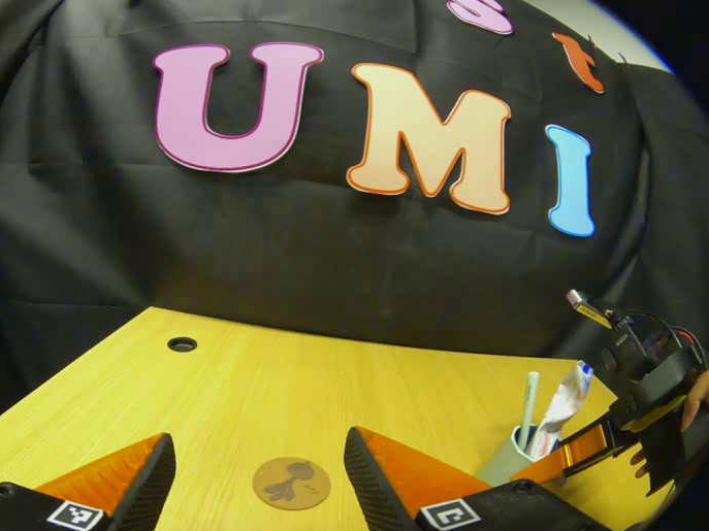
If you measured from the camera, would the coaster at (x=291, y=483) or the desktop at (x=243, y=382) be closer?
The coaster
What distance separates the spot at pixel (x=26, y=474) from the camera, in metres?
Approx. 0.127 m
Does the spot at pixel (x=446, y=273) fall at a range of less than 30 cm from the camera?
No
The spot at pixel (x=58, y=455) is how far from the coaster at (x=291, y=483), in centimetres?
Approx. 25.5 cm
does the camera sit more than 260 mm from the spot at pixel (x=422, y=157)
Yes
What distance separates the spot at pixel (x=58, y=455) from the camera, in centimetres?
Approx. 17.6 cm
